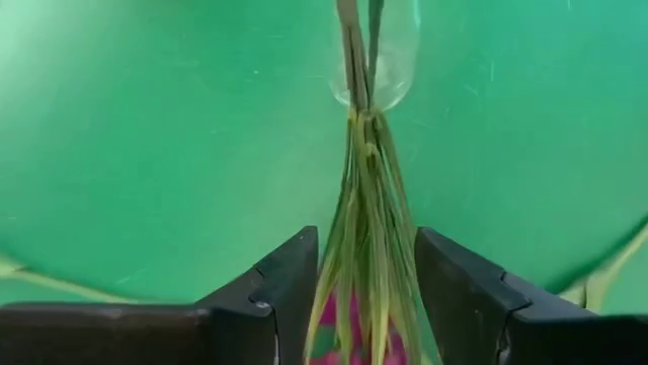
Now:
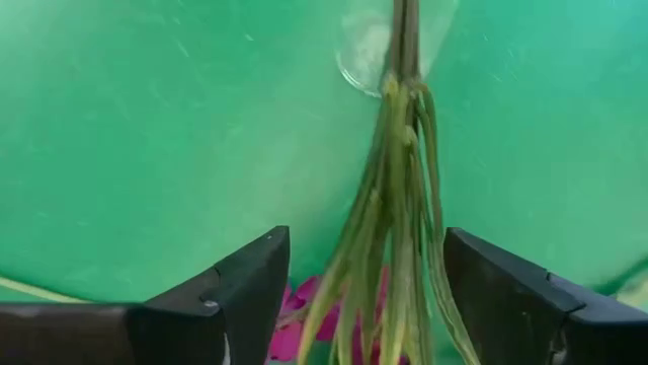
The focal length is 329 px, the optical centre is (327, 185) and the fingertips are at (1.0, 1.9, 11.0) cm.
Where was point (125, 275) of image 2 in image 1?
[167, 276]
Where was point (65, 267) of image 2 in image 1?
[117, 271]
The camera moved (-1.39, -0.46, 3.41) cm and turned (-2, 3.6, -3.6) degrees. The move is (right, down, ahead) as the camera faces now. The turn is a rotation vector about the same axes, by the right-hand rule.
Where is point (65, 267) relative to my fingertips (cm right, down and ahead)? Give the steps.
Same point in image 1: (117, 271)
Lens distortion: small
Corrected for the turn = (117, 271) rotated by (2, -3.6, 3.6) degrees = (84, 248)
Shift in x = 84 - 65 = 19 px
Pixels from centre = 84 - 327 = -243 px
Depth = (focal length × move right - pixels from centre × move ahead) / shift = (329 × (-1.39) - (-243) × 3.41) / 19 = (-457.31 - (-828.63)) / 19 = 371.32 / 19 = 19.5 cm
Right of the camera ≈ -15.7 cm
Down from the camera ≈ 4.9 cm
Offset = (right, down, depth) - fingertips = (-15.7, 4.9, 19.5) - (1.0, 1.9, 11.0) = (-16.7, 3.0, 8.5) cm
Between the fingers? no
